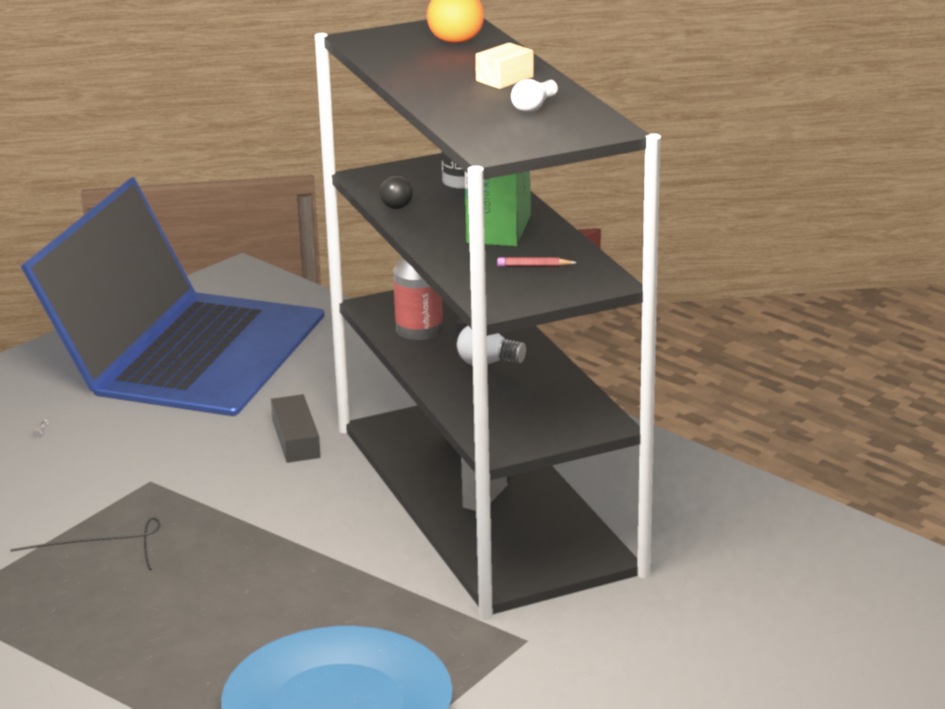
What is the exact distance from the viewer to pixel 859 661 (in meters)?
2.217

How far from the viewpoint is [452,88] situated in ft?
7.444

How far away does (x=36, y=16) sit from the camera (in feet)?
14.888

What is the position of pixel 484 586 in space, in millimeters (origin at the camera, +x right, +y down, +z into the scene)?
(14, 266, 2281)

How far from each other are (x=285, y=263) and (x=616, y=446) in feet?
5.006

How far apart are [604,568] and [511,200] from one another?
452 millimetres

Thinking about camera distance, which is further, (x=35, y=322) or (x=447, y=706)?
(x=35, y=322)

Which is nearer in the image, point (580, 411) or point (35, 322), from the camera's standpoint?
point (580, 411)

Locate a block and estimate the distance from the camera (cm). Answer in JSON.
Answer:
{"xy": [295, 428], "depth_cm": 264.2}

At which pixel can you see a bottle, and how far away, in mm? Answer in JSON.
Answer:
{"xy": [415, 305], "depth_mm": 2488}

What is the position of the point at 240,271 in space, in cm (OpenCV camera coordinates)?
(-36.9, -13.1, 316.3)

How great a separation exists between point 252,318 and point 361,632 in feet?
2.763

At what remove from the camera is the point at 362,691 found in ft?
7.153

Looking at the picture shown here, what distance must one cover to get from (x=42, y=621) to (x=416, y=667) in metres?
0.455

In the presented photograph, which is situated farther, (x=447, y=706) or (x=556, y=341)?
(x=556, y=341)

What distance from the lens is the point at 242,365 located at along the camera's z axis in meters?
2.854

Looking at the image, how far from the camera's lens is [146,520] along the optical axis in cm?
251.1

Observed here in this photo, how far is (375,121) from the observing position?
15.580 feet

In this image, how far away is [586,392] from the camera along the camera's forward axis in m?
2.377
